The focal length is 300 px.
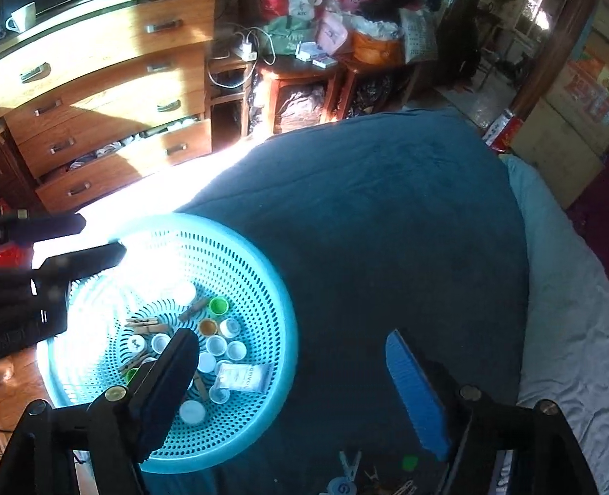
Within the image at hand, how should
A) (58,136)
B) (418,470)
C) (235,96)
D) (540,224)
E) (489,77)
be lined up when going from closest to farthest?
(418,470), (540,224), (58,136), (235,96), (489,77)

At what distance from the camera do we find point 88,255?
0.387 feet

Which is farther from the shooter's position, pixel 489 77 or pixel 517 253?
pixel 489 77

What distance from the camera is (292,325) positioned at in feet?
1.224

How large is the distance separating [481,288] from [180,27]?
1146mm

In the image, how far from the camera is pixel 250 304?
1.468 feet

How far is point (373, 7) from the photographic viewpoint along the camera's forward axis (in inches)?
46.15

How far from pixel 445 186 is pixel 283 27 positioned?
1.022 meters

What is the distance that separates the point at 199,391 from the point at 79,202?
3.643ft

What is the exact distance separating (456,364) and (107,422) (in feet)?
1.965

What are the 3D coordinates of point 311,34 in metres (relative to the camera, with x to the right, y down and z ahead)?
(0.045, -1.040, 1.201)

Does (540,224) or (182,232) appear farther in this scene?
(540,224)

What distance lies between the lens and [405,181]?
0.732 m

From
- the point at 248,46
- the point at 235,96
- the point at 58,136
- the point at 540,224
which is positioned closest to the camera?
the point at 540,224

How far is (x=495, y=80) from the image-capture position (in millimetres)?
3030

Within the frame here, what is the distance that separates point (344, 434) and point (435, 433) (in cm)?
41.3

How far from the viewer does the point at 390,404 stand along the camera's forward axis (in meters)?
0.448

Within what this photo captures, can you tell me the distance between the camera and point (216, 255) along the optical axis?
0.447 meters

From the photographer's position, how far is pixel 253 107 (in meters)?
1.309

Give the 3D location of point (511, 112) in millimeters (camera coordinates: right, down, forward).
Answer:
(1165, -754, 1258)

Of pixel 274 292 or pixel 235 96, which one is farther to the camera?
pixel 235 96

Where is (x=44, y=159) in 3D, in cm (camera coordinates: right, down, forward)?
(-100.5, -35.0, 80.6)

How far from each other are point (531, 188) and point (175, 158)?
1.401 meters
